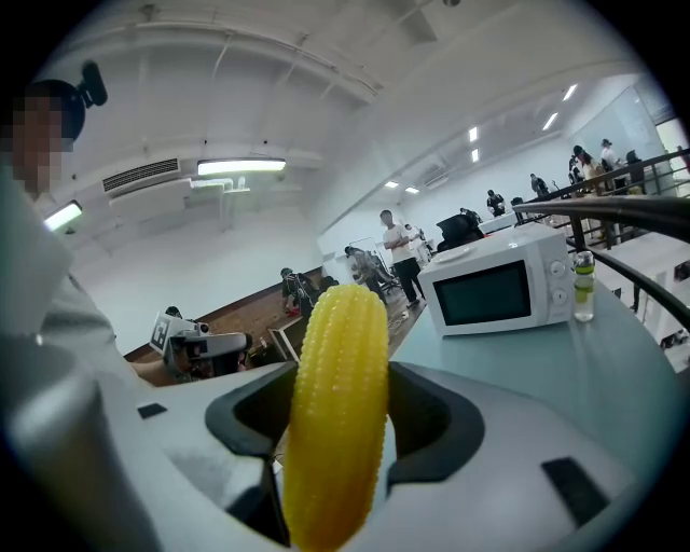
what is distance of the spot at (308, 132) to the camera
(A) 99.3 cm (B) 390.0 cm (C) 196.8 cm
C
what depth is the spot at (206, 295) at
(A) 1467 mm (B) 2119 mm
B
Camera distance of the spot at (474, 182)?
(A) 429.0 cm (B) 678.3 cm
A
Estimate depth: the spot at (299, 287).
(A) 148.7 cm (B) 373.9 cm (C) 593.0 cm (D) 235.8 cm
D
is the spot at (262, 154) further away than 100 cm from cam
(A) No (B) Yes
B
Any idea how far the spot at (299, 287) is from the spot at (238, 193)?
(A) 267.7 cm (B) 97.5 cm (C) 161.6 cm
C
